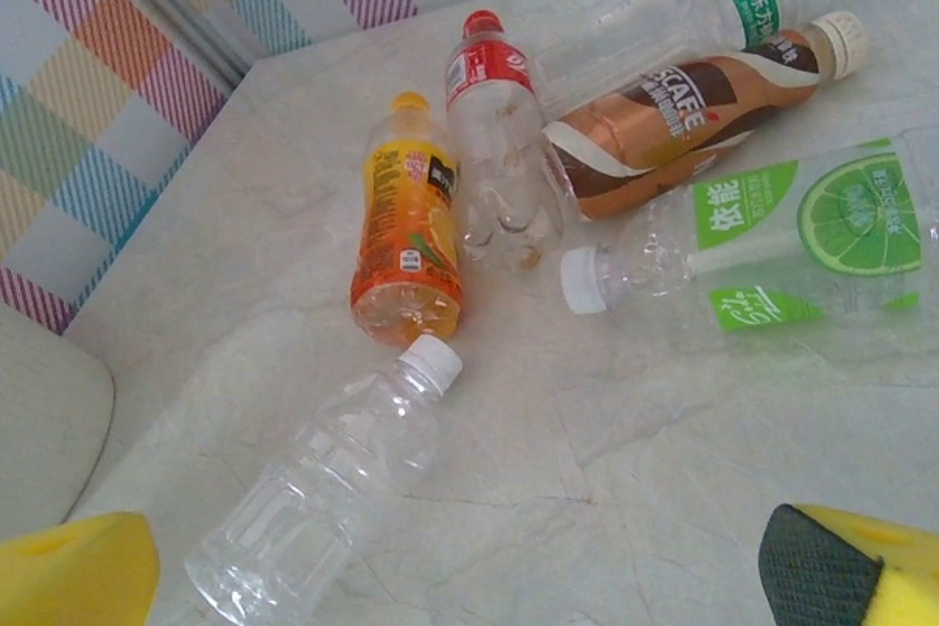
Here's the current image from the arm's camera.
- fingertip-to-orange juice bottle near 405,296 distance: 246 millimetres
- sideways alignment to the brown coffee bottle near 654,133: 99 millimetres to the right
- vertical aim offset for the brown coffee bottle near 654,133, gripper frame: 18 millimetres up
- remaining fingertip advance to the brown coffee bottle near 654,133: 241 millimetres
